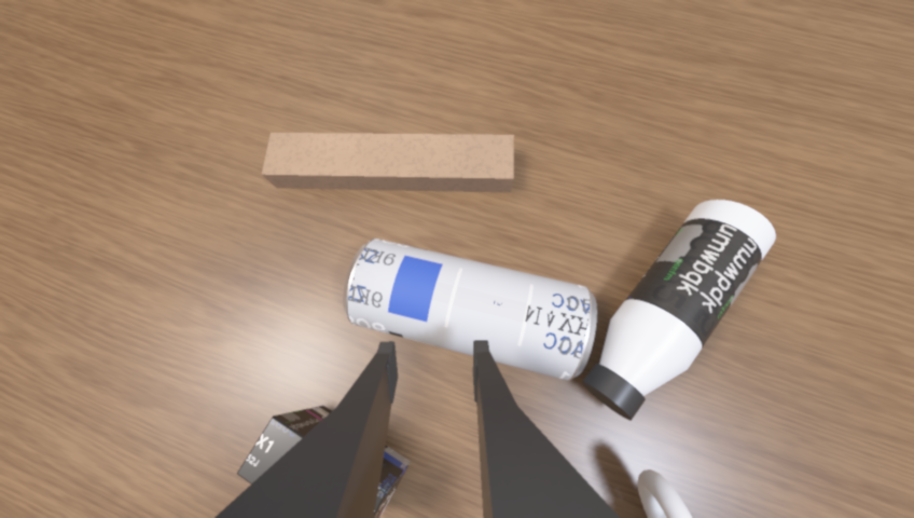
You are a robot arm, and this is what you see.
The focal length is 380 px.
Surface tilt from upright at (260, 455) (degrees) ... 90°
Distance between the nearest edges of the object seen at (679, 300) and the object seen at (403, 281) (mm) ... 5 mm
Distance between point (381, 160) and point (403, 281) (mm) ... 102 mm
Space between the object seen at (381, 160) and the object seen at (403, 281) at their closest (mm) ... 48 mm
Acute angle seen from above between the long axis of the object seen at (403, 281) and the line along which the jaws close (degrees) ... 15°
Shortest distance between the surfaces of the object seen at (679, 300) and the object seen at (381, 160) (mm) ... 100 mm
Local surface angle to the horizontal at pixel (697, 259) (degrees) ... 25°
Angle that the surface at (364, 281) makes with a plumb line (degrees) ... 81°
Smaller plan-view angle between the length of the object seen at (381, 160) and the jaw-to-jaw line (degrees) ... 3°
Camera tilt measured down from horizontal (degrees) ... 73°
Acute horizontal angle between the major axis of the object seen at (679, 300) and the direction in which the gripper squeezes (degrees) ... 49°
